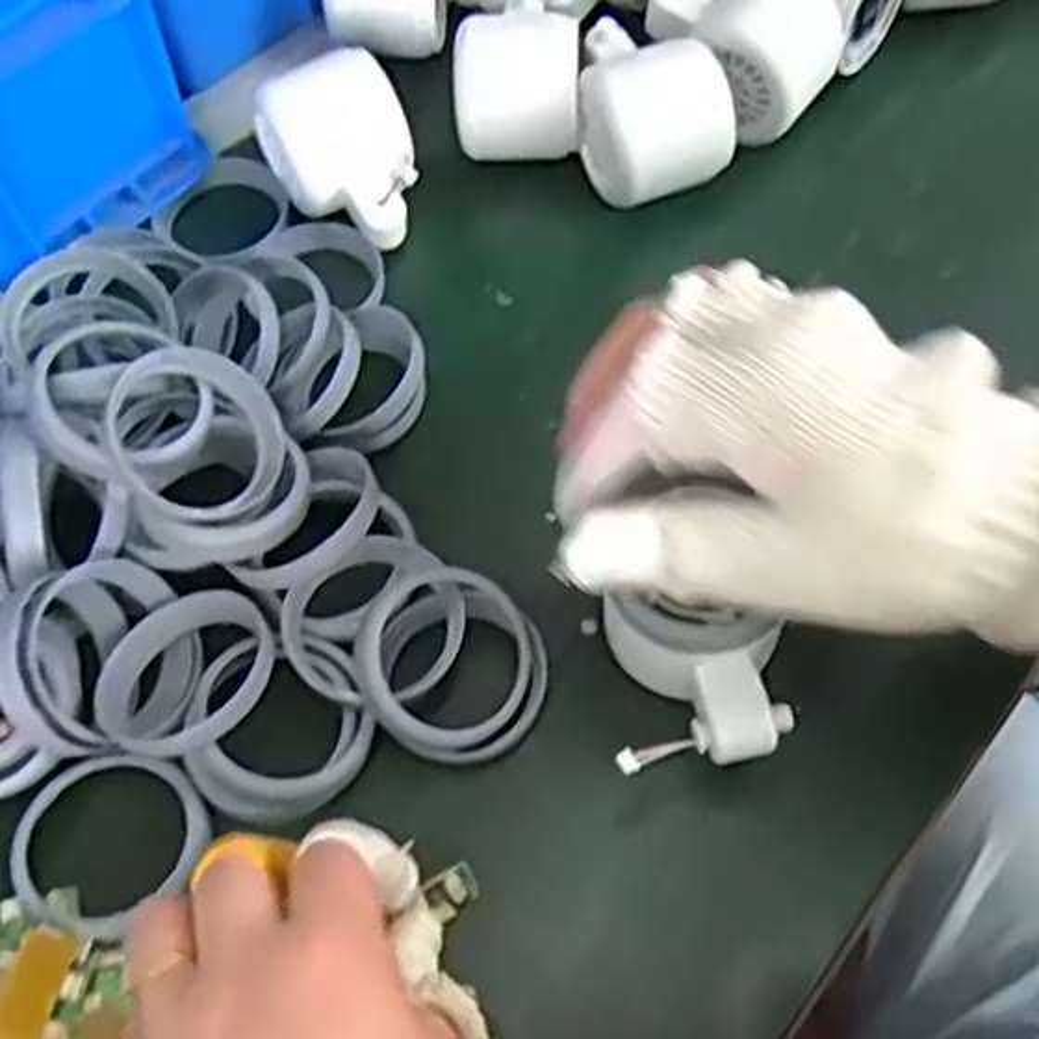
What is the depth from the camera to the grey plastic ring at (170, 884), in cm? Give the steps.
Opposite edges: (11, 841), (209, 841)
Real span across the line of sight ≈ 6.2 cm
Span in the image = 209 - 11 = 198 px
Focal length ≈ 1080 px
Depth = focal length × real span / span in the image = 1080 × 6.2 / 198 = 33.8 cm
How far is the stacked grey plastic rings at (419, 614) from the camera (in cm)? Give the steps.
Opposite edges: (448, 564), (448, 765)
Real span across the line of sight ≈ 6.6 cm
Span in the image = 765 - 564 = 201 px
Depth = focal length × real span / span in the image = 1080 × 6.6 / 201 = 35.5 cm
